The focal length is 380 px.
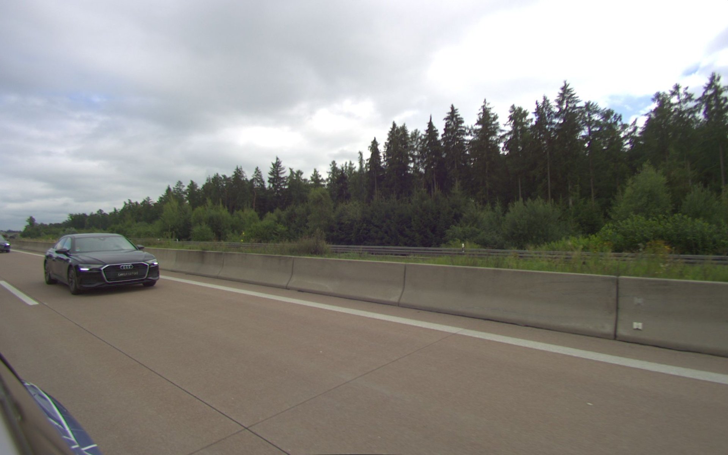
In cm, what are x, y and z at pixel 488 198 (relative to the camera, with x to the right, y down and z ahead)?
(2547, -539, 7411)

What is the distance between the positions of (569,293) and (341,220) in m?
52.8

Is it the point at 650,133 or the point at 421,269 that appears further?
the point at 650,133

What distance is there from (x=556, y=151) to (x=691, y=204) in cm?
4169

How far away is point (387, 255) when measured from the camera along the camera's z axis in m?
10.3

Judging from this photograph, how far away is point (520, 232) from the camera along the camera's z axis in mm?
36910

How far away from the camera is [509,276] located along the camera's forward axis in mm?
6114

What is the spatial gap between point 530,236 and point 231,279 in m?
33.9

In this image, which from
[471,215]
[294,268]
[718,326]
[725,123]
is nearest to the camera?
[718,326]

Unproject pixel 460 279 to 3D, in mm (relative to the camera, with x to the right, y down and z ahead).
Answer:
(1779, 901, 6621)

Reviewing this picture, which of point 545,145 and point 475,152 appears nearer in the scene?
point 545,145

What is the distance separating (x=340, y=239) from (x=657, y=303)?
5099cm

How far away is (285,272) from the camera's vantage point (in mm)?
9864

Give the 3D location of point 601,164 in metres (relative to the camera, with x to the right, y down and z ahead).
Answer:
(44.15, -10.91, 68.69)

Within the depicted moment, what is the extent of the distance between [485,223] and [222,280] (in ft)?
132

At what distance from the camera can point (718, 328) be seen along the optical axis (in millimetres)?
4426

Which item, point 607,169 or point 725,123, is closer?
point 725,123

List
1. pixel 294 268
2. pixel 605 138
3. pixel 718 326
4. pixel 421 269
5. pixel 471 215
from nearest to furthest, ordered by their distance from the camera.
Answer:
pixel 718 326, pixel 421 269, pixel 294 268, pixel 471 215, pixel 605 138

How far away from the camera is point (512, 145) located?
74081 mm

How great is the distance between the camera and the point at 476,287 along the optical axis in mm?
6423

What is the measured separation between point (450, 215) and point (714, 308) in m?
43.7

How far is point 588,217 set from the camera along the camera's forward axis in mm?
52498

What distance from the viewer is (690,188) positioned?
32.1m
